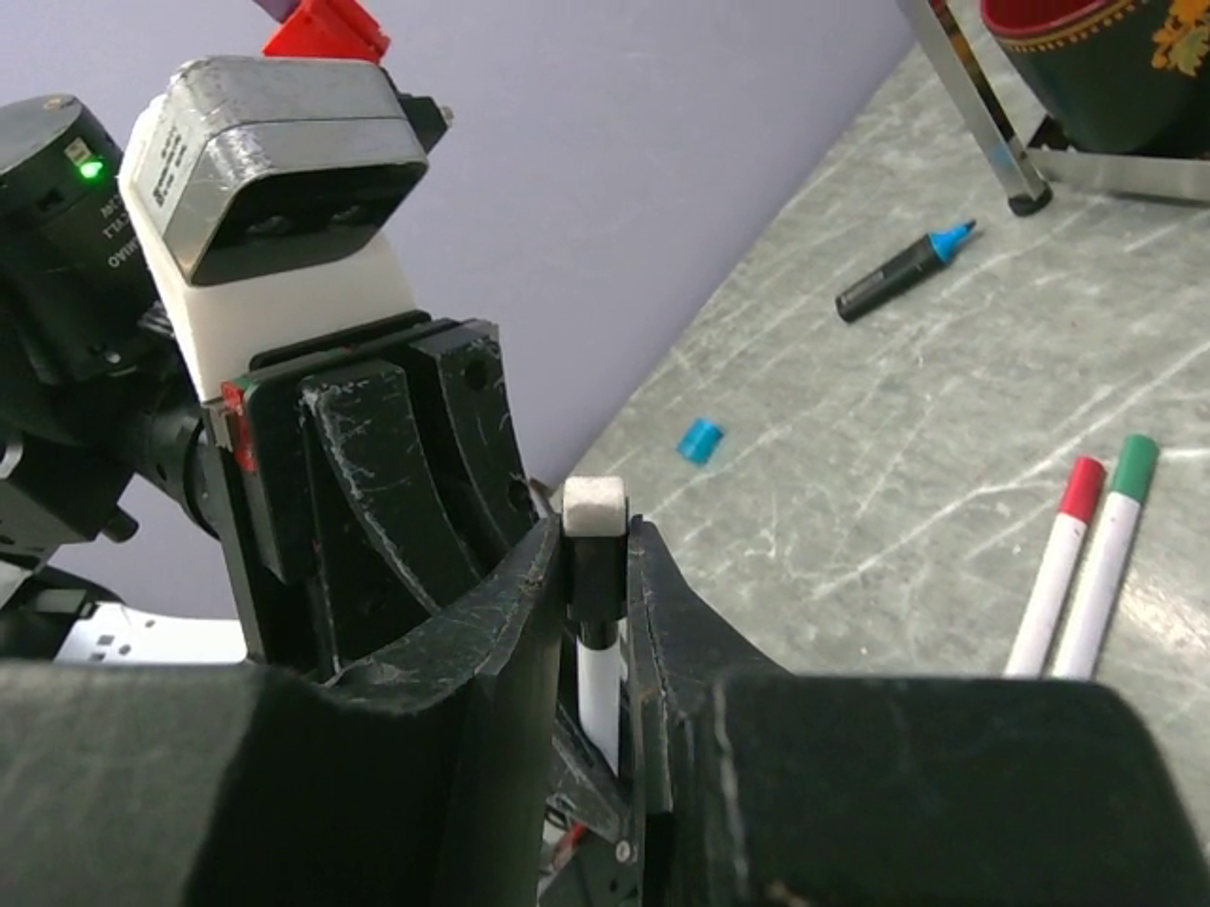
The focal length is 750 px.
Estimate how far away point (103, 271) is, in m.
0.184
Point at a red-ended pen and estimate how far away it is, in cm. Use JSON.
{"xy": [1054, 567], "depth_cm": 32.4}
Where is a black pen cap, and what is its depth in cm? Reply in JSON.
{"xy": [598, 567], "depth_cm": 13.9}
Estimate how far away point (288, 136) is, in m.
0.128
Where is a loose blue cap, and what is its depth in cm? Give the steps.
Pixel: (702, 441)
Edges: (687, 460), (713, 421)
Apparent span = √((713 - 687)² + (460 - 421)²) = 47 px
Actual span ≈ 3.5 cm
Depth = focal length · actual span / apparent span = 750 · 3.5 / 47 = 55.9 cm
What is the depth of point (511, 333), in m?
0.652
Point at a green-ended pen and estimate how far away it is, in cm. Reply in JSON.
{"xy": [1108, 552], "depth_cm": 31.1}
